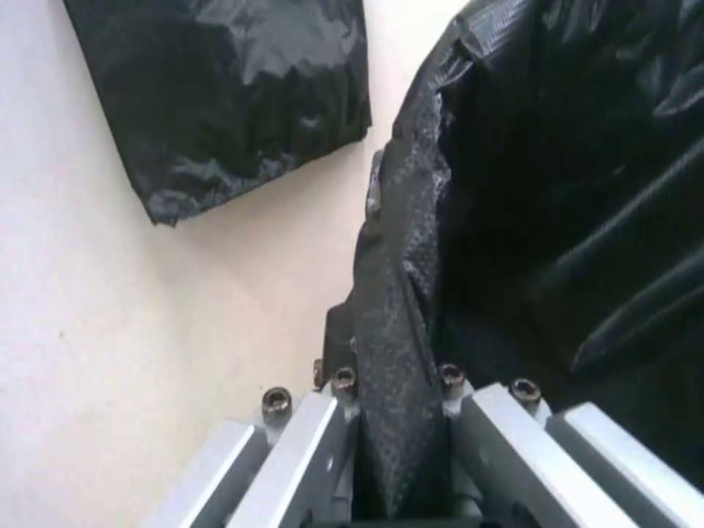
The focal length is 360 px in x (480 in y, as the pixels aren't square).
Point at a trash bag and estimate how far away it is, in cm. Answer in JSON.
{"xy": [224, 94], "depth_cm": 34.2}
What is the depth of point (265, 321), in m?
0.518
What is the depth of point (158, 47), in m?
0.306
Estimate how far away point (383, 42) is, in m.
0.484
